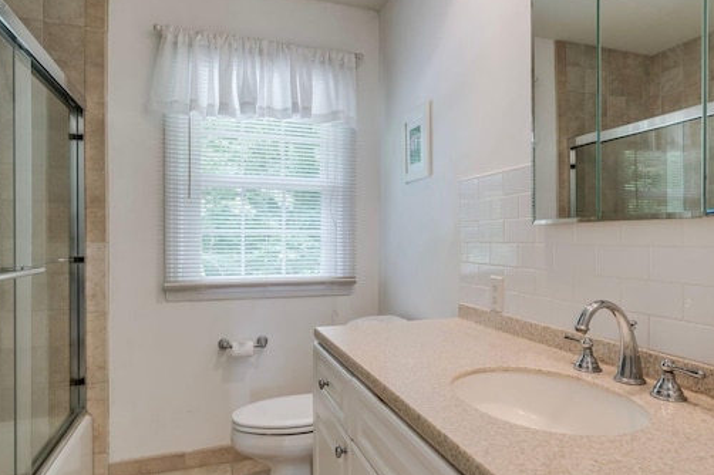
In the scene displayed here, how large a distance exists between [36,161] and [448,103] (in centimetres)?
165

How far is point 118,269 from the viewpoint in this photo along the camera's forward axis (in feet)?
7.75

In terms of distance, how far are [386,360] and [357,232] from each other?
156 centimetres

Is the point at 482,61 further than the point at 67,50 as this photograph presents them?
No

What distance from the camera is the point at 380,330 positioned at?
5.08ft

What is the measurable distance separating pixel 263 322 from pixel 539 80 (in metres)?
1.83

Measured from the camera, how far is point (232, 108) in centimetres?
243

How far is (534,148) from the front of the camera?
54.6 inches

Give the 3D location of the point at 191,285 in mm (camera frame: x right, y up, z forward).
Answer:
(-825, -239, 2408)

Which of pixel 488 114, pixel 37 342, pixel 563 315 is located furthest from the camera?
pixel 37 342

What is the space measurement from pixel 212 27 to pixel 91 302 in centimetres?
150

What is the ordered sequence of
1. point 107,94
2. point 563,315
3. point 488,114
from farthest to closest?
1. point 107,94
2. point 488,114
3. point 563,315

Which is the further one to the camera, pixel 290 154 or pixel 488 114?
pixel 290 154

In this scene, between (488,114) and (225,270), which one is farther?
(225,270)

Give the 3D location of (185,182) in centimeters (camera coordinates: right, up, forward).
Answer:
(-86, 28, 242)

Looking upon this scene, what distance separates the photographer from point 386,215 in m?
2.65

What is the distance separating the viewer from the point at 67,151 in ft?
7.18

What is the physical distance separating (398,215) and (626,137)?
4.71ft

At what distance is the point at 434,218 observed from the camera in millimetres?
2076

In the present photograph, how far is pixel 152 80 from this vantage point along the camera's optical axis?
236 cm

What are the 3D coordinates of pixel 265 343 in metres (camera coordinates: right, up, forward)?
(-0.48, -0.56, 2.52)

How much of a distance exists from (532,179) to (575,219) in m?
0.21

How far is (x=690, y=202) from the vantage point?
36.8 inches
